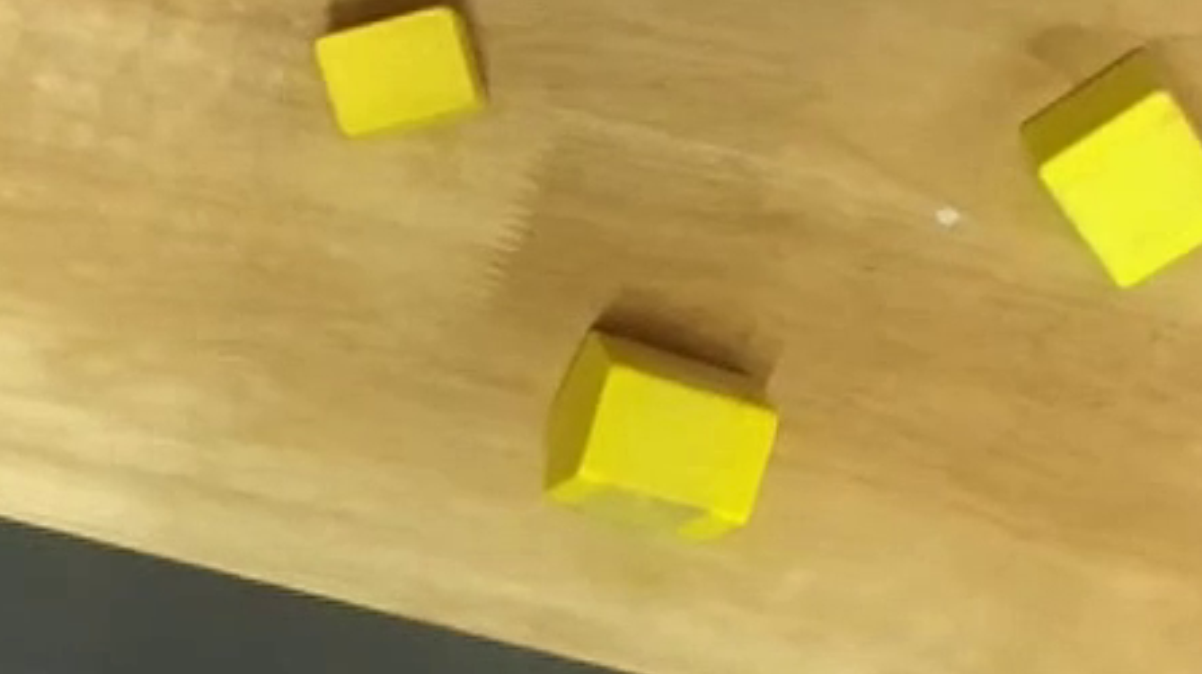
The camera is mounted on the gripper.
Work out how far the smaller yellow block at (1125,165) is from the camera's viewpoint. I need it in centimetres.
About 39.5 cm from the camera.

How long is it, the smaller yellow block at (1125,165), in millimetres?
Somewhere around 41 mm.

